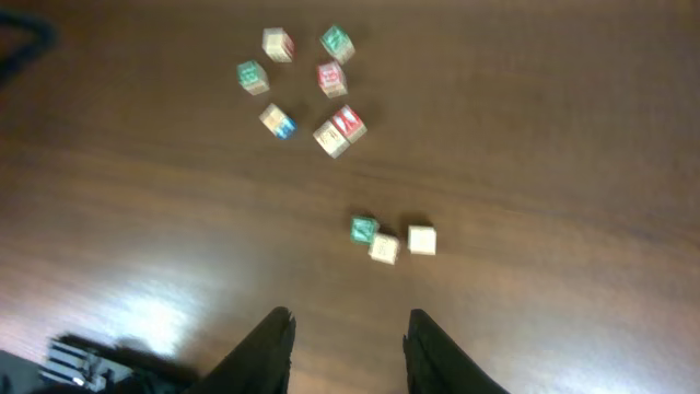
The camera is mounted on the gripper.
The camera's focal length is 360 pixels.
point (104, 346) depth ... 573 mm.
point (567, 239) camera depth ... 422 mm.
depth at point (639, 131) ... 415 mm.
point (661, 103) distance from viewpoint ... 412 mm.
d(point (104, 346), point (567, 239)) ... 703 mm.
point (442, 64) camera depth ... 481 mm.
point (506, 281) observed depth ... 433 mm.
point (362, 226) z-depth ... 452 mm.
